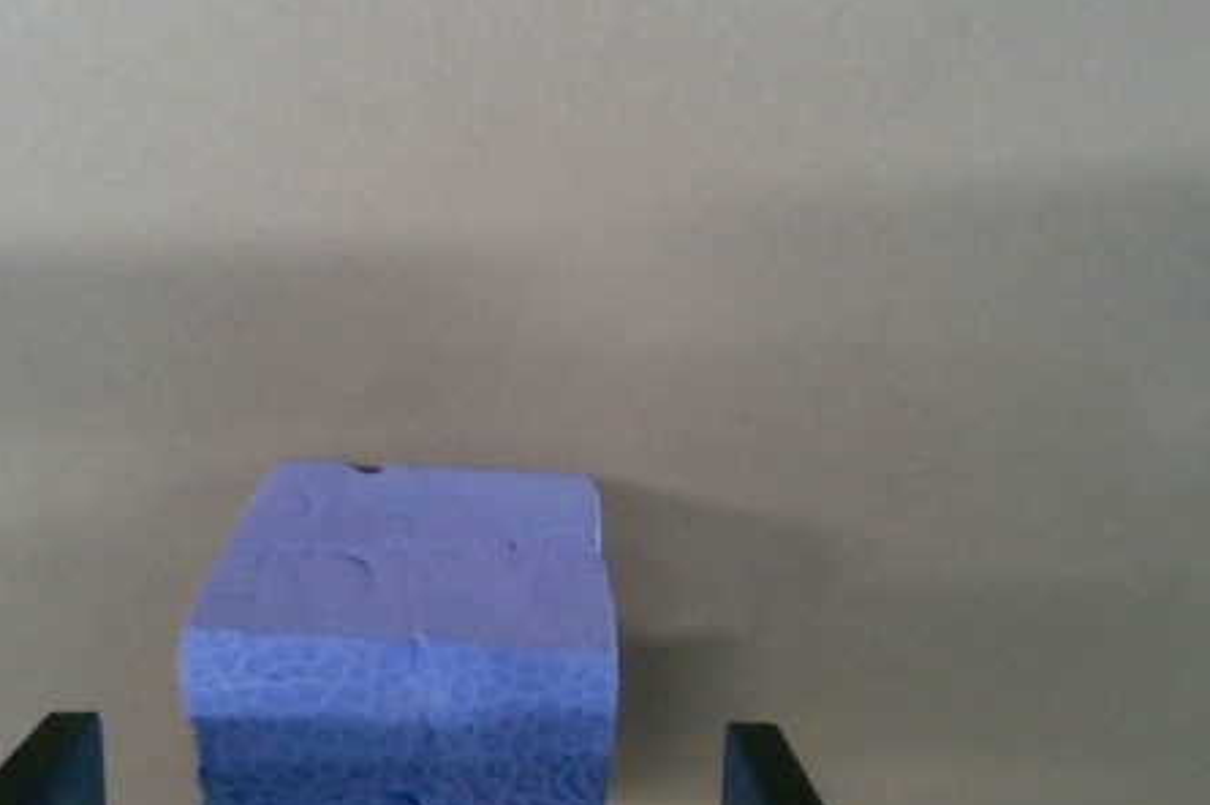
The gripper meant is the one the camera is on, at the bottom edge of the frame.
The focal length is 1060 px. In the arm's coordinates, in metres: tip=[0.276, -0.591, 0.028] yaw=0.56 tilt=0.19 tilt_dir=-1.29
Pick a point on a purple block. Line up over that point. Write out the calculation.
Purple block: at (403, 613)
Spot straight below the gripper: (415, 774)
Gap right in the picture ≈ 0.001 m
Gap up in the picture ≈ 0.035 m
Picture right, in the arm's axes = (cos(yaw), sin(yaw)) = (cos(0.56), sin(0.56)) = (0.847, 0.531)
Picture up, in the arm's axes = (-sin(yaw), cos(yaw)) = (-0.531, 0.847)
Move = gap right × picture right + gap up × picture up = 0.001 × (0.847, 0.531) + 0.035 × (-0.531, 0.847) = (-0.018, 0.030) m
Target = tip + move = (0.276, -0.591) + (-0.018, 0.030) = (0.258, -0.561) m
Distance to move = √((-0.018)² + 0.030²) = 0.035 m
Lined up before the move (within 0.02 m)? 0.035 ≥ 0.02, so no
